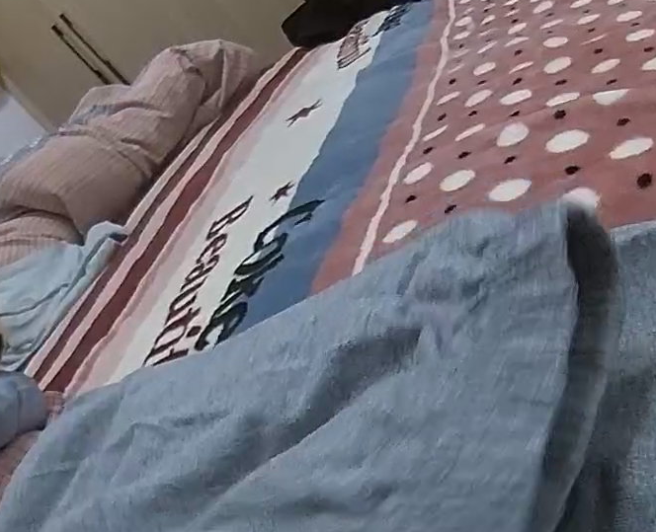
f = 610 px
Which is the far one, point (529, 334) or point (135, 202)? I think point (135, 202).
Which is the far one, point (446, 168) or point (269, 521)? I think point (446, 168).
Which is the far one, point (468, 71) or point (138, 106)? I think point (138, 106).
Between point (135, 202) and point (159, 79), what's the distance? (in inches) Straight line: 10in.
